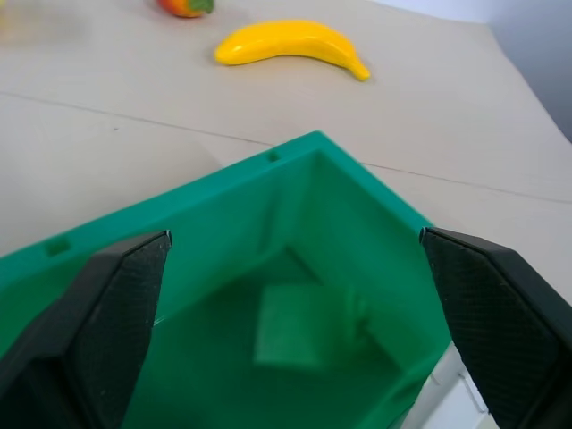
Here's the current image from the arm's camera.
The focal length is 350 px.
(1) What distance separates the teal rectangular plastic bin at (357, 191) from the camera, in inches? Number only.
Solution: 6.7
